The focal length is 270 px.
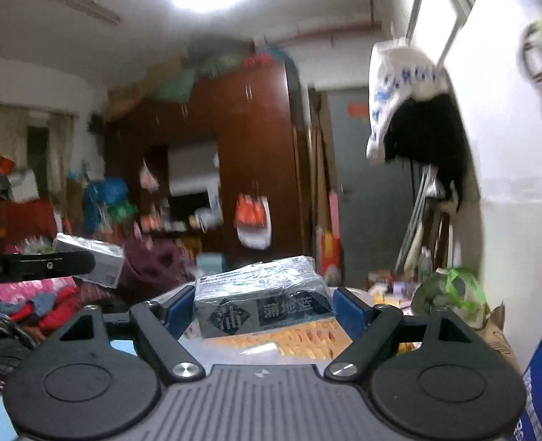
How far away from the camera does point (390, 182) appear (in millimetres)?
2393

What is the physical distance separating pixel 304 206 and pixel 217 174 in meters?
1.245

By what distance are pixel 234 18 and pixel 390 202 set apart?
105.52 inches

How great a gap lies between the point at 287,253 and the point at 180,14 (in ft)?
9.449

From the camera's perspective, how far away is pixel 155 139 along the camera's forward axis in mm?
2877

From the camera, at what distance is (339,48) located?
8.442 feet

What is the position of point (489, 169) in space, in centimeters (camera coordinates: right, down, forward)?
(80.8, -19.4, 72.9)

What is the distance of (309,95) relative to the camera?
2.745 m

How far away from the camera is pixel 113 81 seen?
325.1cm

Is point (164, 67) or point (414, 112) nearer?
point (414, 112)

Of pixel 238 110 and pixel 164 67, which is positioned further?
pixel 164 67

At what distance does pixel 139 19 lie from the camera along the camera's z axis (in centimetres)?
211.3

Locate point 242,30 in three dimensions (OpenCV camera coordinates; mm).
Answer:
(-344, -2344, 2670)

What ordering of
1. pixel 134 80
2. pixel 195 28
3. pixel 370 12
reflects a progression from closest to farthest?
pixel 370 12 < pixel 195 28 < pixel 134 80

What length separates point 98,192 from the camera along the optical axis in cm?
282.7

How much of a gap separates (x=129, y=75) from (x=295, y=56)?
2.500 metres

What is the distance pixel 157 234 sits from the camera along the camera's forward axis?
2.944m
